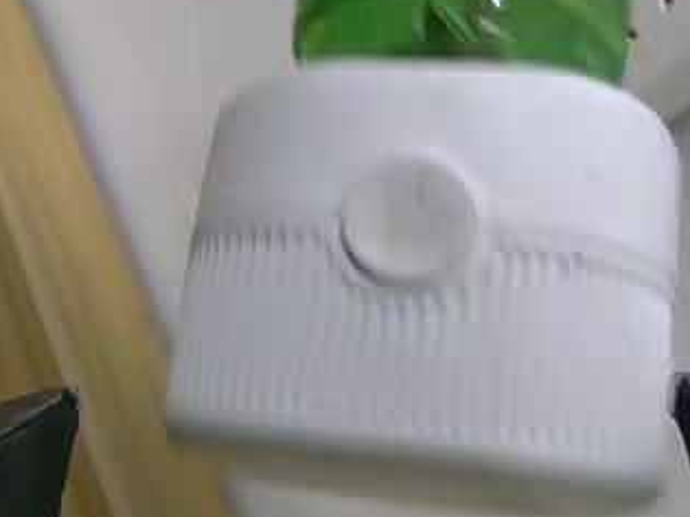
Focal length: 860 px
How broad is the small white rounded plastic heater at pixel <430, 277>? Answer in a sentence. The small white rounded plastic heater at pixel <430, 277> measures 2.0 in across.
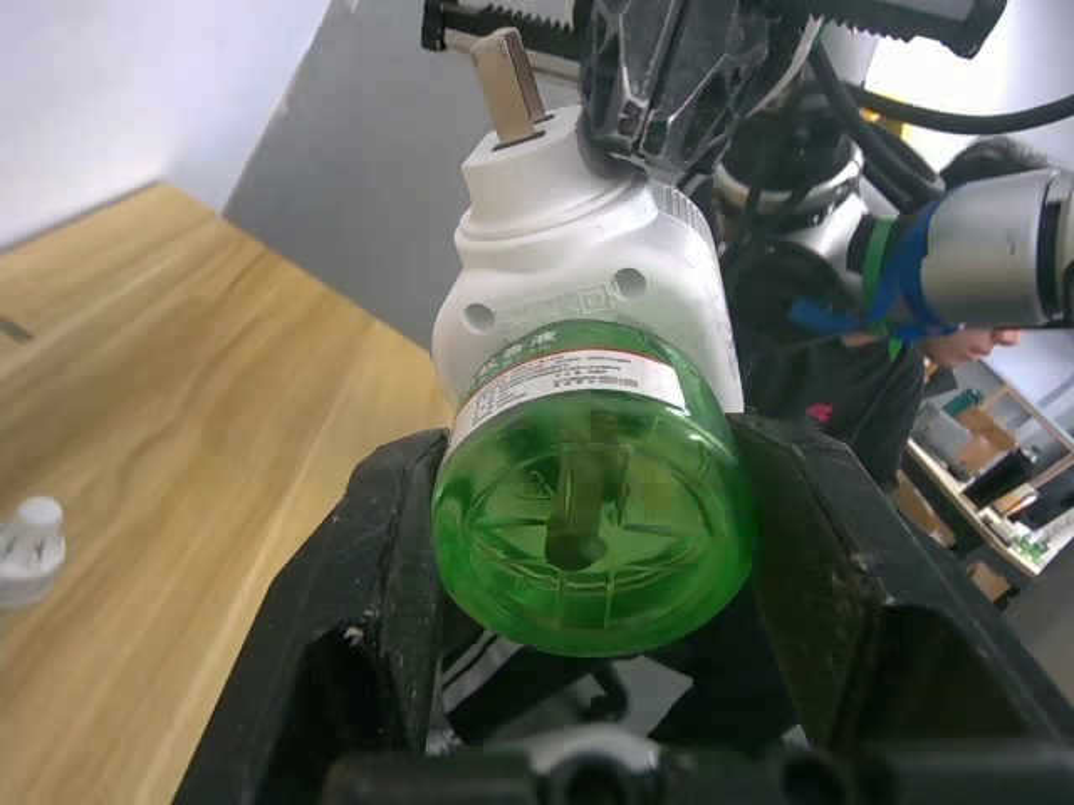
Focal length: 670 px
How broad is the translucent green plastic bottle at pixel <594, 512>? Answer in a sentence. The translucent green plastic bottle at pixel <594, 512> measures 1.6 in across.
